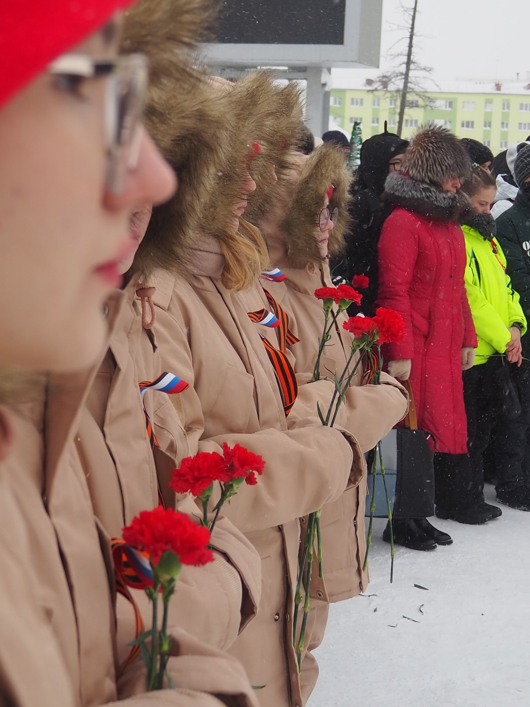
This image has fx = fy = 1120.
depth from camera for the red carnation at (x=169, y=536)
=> Approximately 963 millimetres
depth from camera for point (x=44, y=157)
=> Approximately 772 millimetres
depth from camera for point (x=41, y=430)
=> Approximately 1024 millimetres
